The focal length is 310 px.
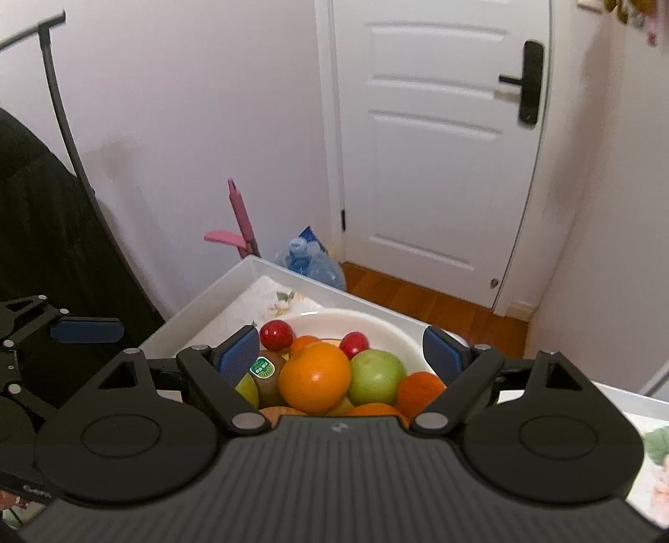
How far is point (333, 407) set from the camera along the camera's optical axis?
21.0 centimetres

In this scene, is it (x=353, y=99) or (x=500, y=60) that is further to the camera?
(x=353, y=99)

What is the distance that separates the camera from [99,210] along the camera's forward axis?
38.7 cm

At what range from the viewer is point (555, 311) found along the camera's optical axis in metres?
0.843

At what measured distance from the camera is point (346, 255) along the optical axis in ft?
5.113

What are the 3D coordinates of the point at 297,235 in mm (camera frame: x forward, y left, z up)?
(1276, 166, 87)

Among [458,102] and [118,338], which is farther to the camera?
[458,102]

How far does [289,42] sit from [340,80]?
0.835 feet

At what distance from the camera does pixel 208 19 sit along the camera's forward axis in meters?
0.582

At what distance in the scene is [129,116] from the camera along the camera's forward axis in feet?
1.727

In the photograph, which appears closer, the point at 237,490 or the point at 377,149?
the point at 237,490

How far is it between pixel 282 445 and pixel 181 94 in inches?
31.94

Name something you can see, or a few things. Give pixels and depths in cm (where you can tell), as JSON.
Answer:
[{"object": "stickered kiwi", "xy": [268, 372], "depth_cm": 23.9}, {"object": "water bottle", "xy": [318, 267]}, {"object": "white bowl", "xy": [397, 330], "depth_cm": 27.8}, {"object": "big orange", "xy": [315, 377], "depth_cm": 20.6}]

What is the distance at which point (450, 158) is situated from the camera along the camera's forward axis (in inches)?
39.70

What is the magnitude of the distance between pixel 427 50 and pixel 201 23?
0.690m

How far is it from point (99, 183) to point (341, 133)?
91.0 centimetres

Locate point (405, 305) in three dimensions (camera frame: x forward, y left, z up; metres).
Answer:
(1.337, -0.294, -0.214)

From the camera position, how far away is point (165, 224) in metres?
0.717
